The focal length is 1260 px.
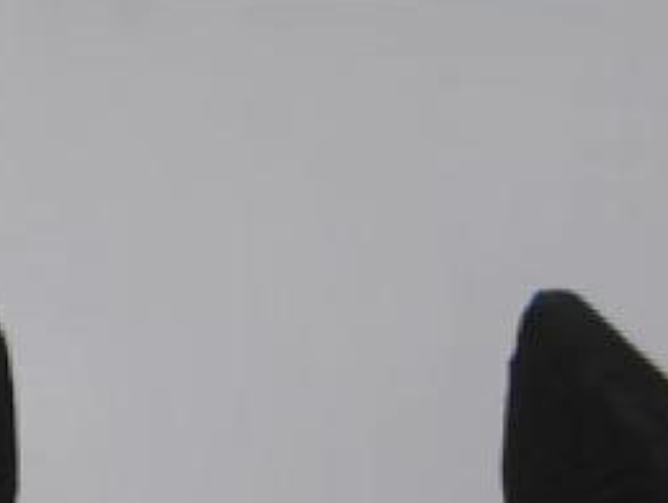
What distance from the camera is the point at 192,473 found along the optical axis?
0.349 meters

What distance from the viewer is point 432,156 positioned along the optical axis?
0.411m

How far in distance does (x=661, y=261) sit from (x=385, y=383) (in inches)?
3.76

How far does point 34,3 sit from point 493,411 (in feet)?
0.703

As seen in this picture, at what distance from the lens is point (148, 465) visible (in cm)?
34.9

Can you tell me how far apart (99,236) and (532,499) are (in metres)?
0.287

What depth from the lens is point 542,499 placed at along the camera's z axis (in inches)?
4.42

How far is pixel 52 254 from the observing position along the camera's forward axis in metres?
0.384

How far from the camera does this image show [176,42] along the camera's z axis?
1.417 feet

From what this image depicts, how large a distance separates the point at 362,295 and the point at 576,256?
6.7 cm

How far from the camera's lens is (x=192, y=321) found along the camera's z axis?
37.3 cm

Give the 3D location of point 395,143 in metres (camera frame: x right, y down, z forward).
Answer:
(0.020, -0.035, 0.413)

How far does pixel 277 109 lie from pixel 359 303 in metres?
0.078

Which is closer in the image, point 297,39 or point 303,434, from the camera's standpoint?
point 303,434

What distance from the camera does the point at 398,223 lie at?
396 mm

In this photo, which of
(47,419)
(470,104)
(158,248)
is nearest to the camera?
(47,419)

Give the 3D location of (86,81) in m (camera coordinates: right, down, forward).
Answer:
(-0.084, -0.057, 0.421)

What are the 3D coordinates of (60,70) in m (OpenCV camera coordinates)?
(-0.093, -0.061, 0.423)

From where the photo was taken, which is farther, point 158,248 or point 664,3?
point 664,3

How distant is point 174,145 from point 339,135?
2.13 inches

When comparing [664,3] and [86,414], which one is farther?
[664,3]

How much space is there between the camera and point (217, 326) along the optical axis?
14.70 inches

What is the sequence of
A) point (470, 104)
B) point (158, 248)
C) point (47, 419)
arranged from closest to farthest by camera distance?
point (47, 419), point (158, 248), point (470, 104)
